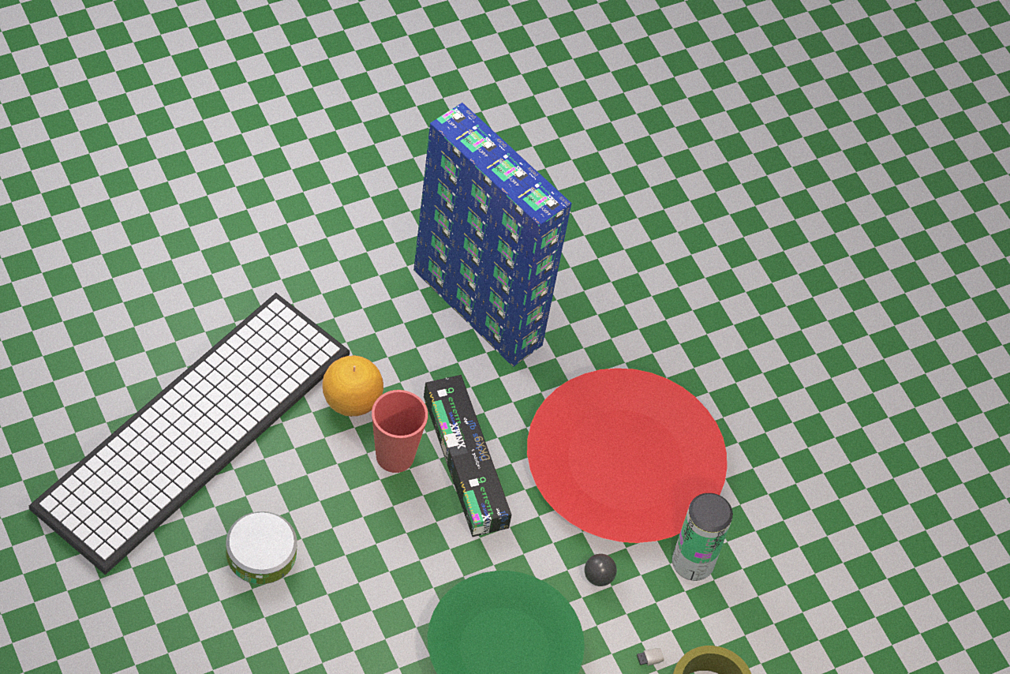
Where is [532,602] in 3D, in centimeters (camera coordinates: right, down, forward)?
(3.3, 32.1, 277.4)

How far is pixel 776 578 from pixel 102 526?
82.6cm

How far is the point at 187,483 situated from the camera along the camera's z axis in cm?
281.0

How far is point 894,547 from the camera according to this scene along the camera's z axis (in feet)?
9.442

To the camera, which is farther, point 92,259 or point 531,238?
point 92,259

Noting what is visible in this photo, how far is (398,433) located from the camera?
2877 millimetres

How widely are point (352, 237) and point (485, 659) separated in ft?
2.082

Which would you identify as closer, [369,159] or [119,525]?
[119,525]

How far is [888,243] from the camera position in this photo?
3.140 meters

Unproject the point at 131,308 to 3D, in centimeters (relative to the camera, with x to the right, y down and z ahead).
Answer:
(-48.2, -3.7, 296.2)

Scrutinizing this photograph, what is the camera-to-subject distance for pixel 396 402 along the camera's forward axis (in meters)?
2.827

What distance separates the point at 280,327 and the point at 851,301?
0.766 m

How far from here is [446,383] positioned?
9.523 ft

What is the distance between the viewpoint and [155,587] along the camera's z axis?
274.8 cm

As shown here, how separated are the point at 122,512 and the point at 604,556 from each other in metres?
0.585

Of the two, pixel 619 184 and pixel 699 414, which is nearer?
pixel 699 414

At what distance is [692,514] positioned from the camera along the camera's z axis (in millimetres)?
2722
